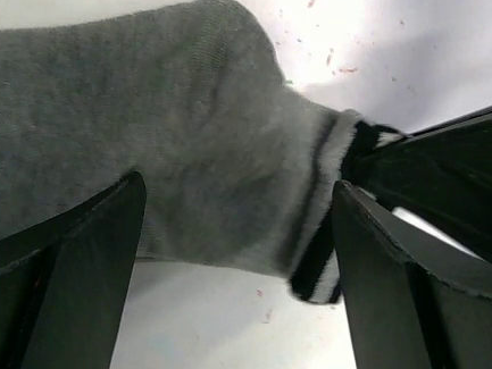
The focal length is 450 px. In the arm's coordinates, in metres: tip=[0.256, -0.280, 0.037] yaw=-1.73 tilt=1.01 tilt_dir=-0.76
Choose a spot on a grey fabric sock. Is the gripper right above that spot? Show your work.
Grey fabric sock: pixel (17, 124)
Where the gripper would land: (195, 177)
Offset right in the picture ≈ -0.058 m
Offset up in the picture ≈ 0.023 m
Picture right, in the arm's axes = (cos(yaw), sin(yaw)) = (cos(-1.73), sin(-1.73)) = (-0.159, -0.987)
Picture up, in the arm's axes = (-sin(yaw), cos(yaw)) = (0.987, -0.159)
Move = offset right × picture right + offset up × picture up = -0.058 × (-0.159, -0.987) + 0.023 × (0.987, -0.159) = (0.032, 0.054) m
Target = tip + move = (0.256, -0.280) + (0.032, 0.054) = (0.288, -0.226) m
Distance to move = √(0.032² + 0.054²) = 0.063 m
Lined up (within 0.02 m)? 0.063 ≥ 0.02, so no
